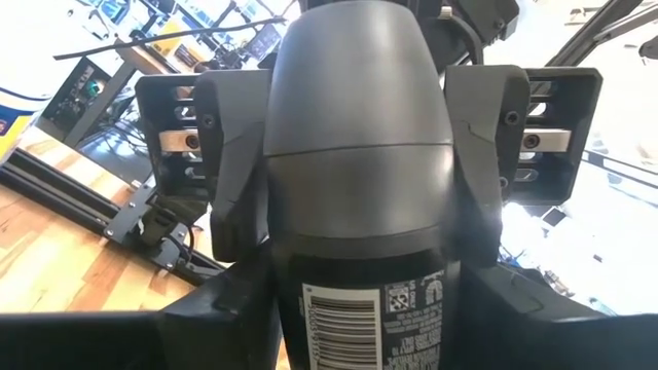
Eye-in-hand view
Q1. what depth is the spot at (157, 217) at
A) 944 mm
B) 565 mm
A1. B

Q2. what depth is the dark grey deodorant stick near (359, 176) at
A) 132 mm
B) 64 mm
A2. B

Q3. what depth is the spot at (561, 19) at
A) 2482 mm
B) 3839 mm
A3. A

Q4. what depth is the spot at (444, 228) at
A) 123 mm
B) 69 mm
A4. B

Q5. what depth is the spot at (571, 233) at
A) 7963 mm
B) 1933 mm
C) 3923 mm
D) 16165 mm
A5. C

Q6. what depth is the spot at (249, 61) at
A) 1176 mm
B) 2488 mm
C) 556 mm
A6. B

